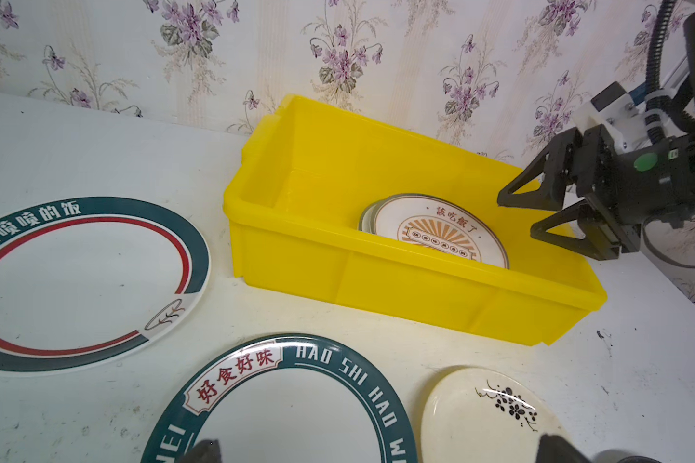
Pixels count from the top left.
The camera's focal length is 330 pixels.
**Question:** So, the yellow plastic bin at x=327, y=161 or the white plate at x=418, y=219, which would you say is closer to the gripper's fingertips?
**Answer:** white plate

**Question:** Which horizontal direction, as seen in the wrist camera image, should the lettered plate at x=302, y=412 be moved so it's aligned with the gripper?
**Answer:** right

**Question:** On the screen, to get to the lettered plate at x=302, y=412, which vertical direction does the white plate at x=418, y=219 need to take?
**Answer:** down

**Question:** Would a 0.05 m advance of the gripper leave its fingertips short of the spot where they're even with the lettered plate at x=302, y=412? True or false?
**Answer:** True.

